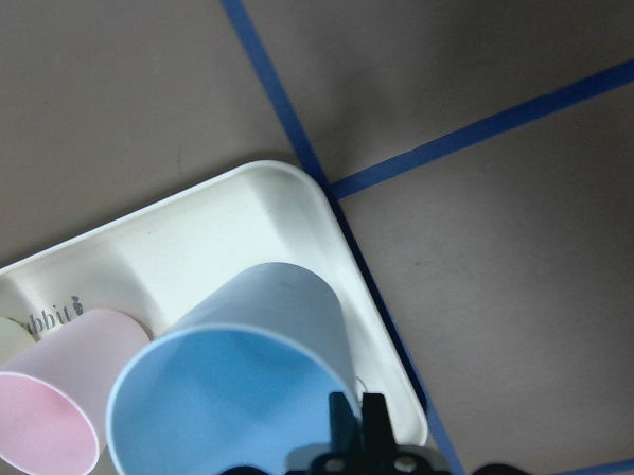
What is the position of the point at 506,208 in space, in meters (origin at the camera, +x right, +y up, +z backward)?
(0.100, 0.015, -0.257)

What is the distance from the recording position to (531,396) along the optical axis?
30.1cm

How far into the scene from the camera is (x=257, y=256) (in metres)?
0.290

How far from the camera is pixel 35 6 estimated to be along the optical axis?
0.257 m

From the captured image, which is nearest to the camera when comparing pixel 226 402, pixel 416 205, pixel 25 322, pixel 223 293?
pixel 223 293

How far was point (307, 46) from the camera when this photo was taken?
0.242m

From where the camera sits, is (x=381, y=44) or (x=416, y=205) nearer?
(x=381, y=44)

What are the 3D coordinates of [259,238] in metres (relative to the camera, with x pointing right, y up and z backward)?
(-0.034, 0.000, -0.286)

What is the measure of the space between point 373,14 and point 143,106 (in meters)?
0.131

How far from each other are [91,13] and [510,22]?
0.207 m

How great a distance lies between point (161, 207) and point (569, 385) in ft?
0.874

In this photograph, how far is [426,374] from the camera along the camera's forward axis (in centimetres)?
30.8

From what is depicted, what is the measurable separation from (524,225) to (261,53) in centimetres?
16.3

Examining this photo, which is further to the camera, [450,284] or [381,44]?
[450,284]

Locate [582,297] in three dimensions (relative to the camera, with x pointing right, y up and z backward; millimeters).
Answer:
(148, -33, -269)

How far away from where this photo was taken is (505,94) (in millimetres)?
235

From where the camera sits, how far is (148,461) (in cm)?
16.2

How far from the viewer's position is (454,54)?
0.762 ft

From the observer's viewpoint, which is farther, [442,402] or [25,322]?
[25,322]

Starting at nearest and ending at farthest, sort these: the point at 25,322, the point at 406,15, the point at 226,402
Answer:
the point at 226,402, the point at 406,15, the point at 25,322

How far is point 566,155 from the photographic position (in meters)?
0.241

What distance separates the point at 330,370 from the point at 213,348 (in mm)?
81

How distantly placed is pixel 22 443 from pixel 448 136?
0.281 m
